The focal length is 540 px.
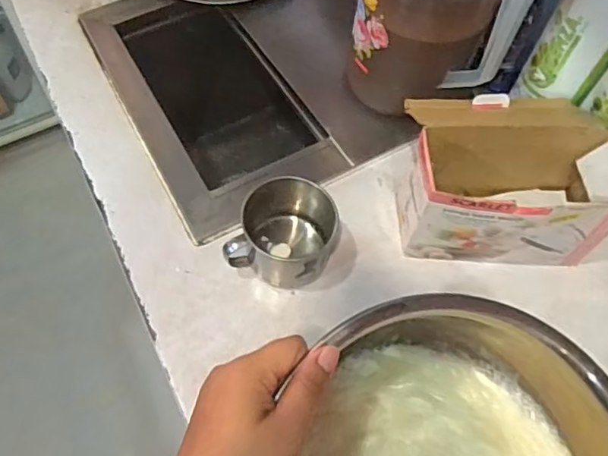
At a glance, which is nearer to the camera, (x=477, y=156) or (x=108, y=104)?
(x=477, y=156)

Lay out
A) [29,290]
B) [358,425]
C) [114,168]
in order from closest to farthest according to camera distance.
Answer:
[358,425] → [114,168] → [29,290]

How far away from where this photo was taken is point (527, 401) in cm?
49.6

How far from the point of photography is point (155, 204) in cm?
63.2

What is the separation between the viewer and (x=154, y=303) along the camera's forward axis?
22.93 inches

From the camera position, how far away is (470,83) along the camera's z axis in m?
0.603

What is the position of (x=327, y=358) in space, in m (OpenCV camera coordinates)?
(0.011, 0.079, 0.369)

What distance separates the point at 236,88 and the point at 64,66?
0.367 metres

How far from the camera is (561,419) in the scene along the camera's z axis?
1.583ft

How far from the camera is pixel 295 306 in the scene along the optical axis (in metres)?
0.595

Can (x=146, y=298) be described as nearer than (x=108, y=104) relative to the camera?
Yes

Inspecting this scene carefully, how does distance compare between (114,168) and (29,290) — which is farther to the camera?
(29,290)

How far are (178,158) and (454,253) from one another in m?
0.334

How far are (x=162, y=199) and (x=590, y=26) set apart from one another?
19.30 inches

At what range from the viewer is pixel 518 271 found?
0.636m

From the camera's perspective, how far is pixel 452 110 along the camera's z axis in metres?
0.604

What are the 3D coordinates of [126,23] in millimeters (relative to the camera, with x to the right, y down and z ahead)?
(-272, -311, 754)

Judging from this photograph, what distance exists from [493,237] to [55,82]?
594 millimetres

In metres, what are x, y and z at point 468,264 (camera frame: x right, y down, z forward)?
(0.171, 0.032, 0.631)

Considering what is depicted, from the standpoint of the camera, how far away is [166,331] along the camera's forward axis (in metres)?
0.573

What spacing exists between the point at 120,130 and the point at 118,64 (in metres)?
0.119

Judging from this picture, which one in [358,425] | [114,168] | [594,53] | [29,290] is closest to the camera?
[358,425]

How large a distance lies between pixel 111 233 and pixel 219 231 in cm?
12.6
